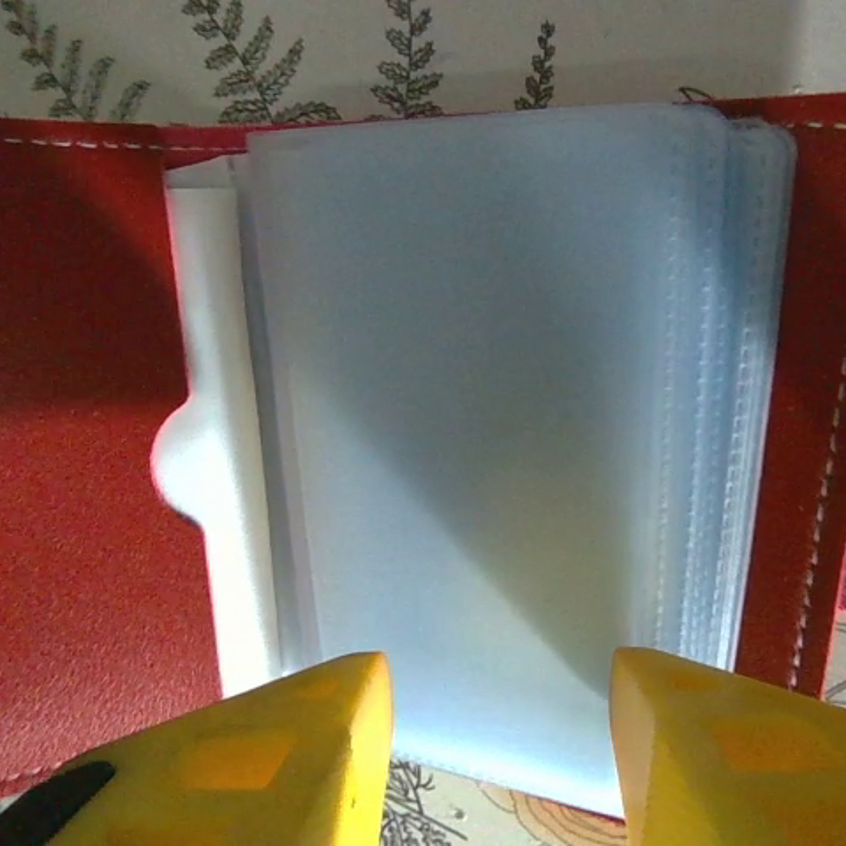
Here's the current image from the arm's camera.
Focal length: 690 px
<question>In the wrist-mounted camera's picture, how far above or below the tool's aim does the card holder at x=513, y=312 appear? (in centimeters)</question>
<answer>up by 4.8</answer>
<question>How far should I advance the hand so its fingertips are level with the card holder at x=513, y=312? (in centimeters)</question>
<answer>1.3</answer>
